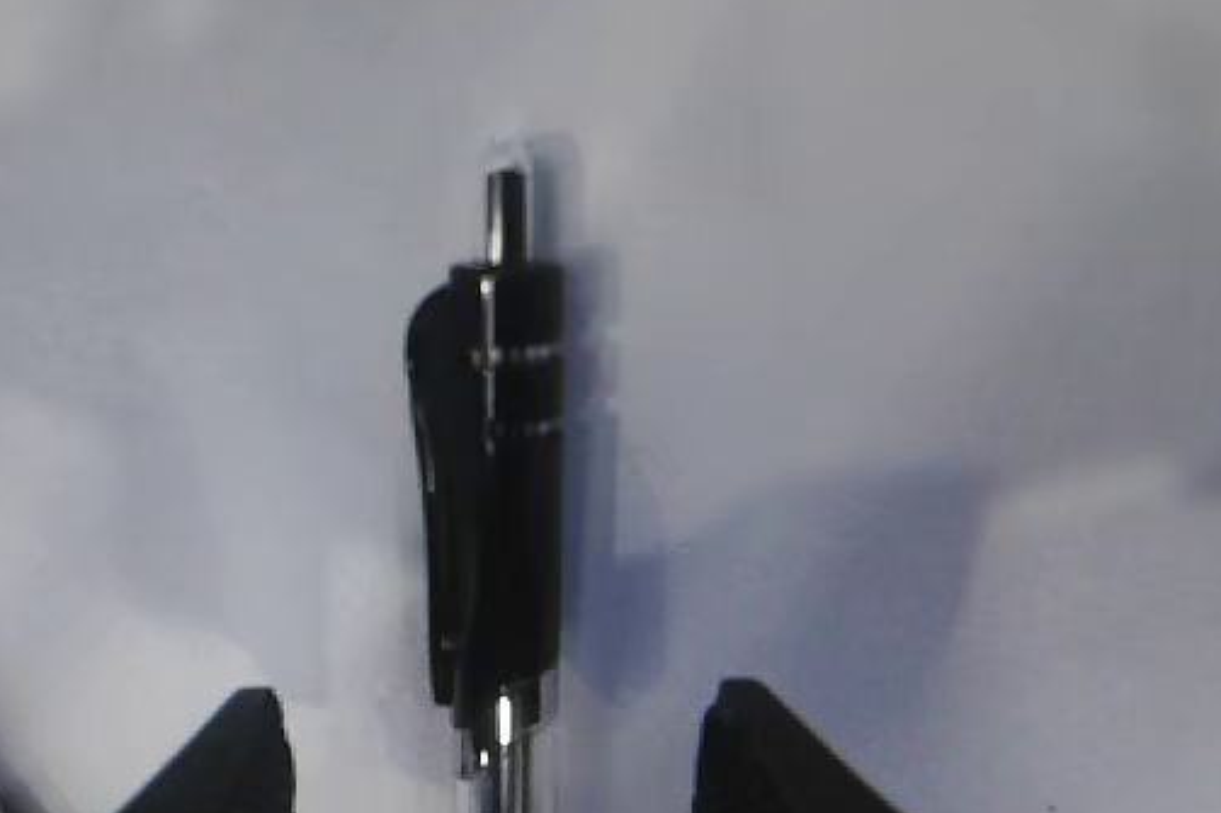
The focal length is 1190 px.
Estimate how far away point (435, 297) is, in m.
0.117
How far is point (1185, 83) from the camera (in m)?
0.112
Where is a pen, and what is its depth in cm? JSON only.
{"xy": [501, 658], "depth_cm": 12.4}
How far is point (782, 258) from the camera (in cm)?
12.0
